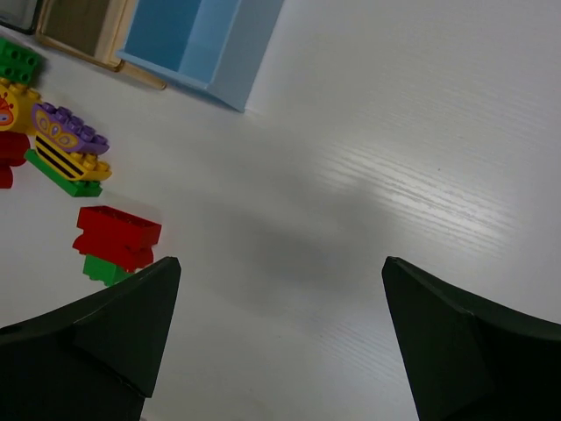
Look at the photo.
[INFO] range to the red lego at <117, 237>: 12 inches
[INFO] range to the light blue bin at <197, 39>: 12 inches
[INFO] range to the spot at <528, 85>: 10 inches
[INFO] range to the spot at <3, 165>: 13 inches
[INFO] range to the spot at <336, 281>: 11 inches
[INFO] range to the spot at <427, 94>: 10 inches
